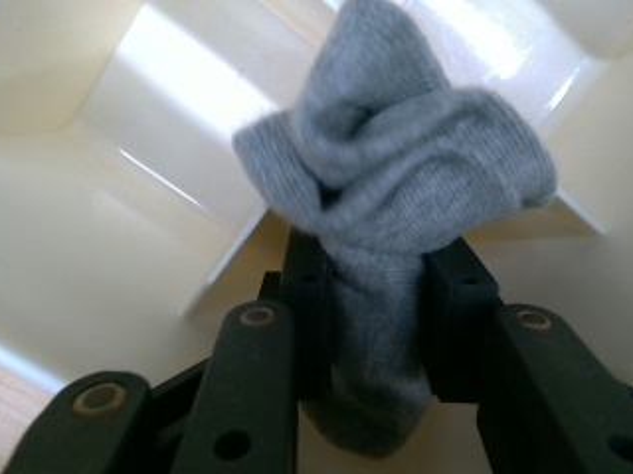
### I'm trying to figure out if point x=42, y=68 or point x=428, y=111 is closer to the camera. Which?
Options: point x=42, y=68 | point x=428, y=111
point x=428, y=111

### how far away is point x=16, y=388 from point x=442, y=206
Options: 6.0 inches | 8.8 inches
6.0 inches

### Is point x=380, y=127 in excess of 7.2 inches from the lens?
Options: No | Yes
No

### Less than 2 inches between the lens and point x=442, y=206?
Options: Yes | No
No

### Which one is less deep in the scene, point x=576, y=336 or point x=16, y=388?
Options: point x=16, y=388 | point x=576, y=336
point x=576, y=336

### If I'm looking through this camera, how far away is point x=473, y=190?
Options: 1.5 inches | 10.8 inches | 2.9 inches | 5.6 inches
2.9 inches

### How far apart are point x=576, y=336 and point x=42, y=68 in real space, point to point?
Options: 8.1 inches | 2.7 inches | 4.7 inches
4.7 inches

